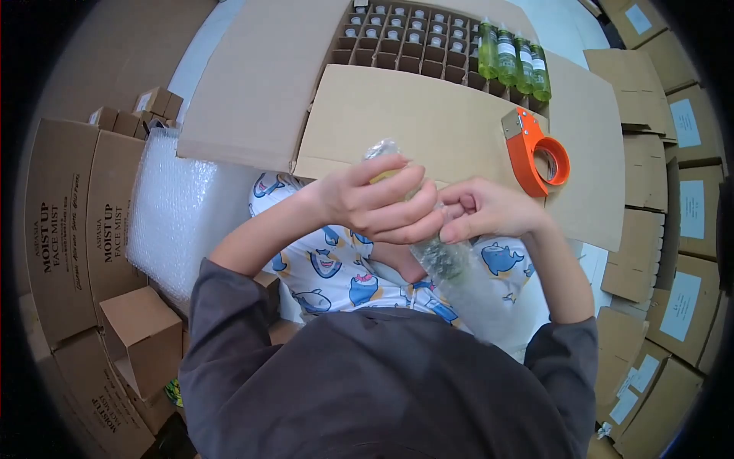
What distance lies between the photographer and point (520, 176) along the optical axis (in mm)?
342

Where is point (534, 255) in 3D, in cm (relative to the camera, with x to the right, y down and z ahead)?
(18.3, 2.1, 22.4)

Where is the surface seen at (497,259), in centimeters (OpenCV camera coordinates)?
(25.5, 4.7, 43.6)

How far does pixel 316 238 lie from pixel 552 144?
0.45 meters

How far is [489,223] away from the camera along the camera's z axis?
19.2cm

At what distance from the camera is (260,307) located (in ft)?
0.89

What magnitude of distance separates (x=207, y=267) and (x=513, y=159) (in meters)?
0.50

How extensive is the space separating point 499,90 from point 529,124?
145mm

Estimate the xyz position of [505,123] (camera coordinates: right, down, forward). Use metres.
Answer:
(0.226, -0.195, 0.326)

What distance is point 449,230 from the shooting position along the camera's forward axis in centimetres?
18.9

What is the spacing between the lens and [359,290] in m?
0.46

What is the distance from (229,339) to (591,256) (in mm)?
921

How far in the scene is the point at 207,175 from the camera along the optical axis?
0.32 m

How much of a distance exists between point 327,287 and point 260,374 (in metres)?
0.27

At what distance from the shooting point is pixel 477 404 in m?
0.17

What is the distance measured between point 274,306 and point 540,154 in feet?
2.38

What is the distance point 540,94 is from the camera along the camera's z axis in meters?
0.31

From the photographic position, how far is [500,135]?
0.34 metres
